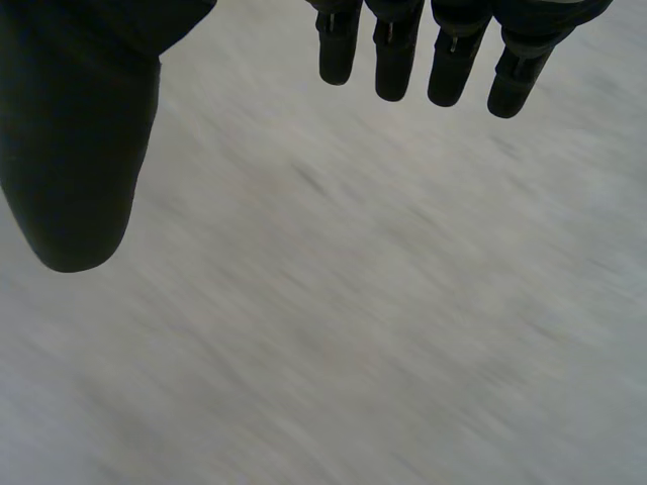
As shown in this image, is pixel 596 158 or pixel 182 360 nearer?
pixel 182 360

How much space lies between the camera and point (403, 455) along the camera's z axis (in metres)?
0.541

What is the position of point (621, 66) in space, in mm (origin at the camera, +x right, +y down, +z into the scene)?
(518, -298, 679)

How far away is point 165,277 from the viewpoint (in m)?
0.545

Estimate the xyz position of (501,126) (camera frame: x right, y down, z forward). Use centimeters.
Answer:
(29.3, -18.2, 63.9)

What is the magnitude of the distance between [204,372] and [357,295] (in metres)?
0.232

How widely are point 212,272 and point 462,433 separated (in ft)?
1.365

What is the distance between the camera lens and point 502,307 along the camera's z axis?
0.591 metres

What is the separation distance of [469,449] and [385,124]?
1.599 feet

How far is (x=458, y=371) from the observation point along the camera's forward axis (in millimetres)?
568

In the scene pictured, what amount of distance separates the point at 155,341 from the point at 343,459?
0.298 m

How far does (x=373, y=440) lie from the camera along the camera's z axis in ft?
1.772

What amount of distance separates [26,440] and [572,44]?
1.009 metres

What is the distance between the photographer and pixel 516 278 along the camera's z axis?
23.65 inches

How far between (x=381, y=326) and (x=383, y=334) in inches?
0.46

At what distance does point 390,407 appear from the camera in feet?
1.803

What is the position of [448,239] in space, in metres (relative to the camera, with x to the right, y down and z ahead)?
(0.193, 0.001, 0.599)

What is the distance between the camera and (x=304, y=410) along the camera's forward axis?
537 millimetres

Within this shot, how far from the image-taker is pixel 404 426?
0.547 meters
